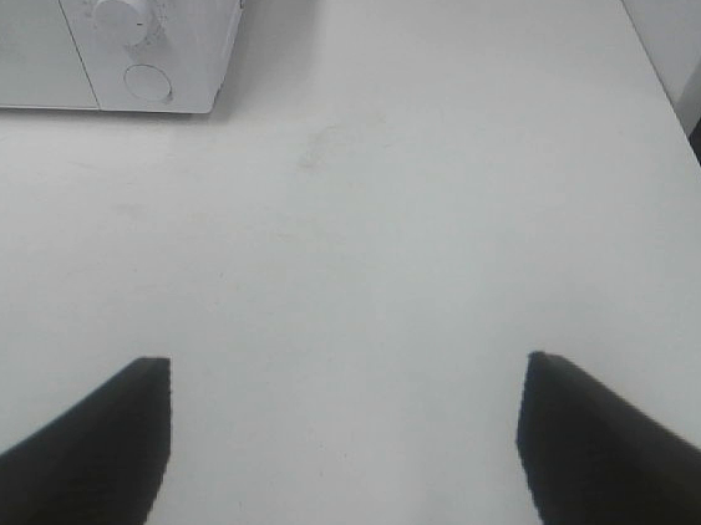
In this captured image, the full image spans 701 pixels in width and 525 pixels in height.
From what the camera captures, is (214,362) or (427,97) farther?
(427,97)

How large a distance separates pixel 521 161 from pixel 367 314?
0.652 feet

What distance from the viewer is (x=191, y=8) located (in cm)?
44.1

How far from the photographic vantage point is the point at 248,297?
1.385 feet

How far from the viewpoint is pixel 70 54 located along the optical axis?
1.549 feet

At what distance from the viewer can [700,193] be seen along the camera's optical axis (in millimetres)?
492

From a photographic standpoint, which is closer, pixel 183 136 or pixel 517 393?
pixel 517 393

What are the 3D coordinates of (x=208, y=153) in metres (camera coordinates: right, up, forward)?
(-0.117, 0.090, 0.509)

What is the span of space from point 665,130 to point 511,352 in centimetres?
27.8

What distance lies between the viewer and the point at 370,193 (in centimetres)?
48.4

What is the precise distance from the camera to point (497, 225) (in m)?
0.466

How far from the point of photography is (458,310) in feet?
1.375

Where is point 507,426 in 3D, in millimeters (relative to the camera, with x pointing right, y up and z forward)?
(92, -96, 370)

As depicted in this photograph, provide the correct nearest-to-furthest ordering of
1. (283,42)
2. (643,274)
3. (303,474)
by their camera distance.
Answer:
1. (303,474)
2. (643,274)
3. (283,42)

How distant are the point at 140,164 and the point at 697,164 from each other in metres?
0.453

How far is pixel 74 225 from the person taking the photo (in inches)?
18.07

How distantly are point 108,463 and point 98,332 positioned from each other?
0.338m

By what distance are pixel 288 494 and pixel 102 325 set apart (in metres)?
0.166

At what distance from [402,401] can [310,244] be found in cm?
13.5

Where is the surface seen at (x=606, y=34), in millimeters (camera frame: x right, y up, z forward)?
(259, 231, 627)

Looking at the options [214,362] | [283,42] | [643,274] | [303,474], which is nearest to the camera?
[303,474]

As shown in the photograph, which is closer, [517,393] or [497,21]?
[517,393]

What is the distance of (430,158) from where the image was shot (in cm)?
51.0
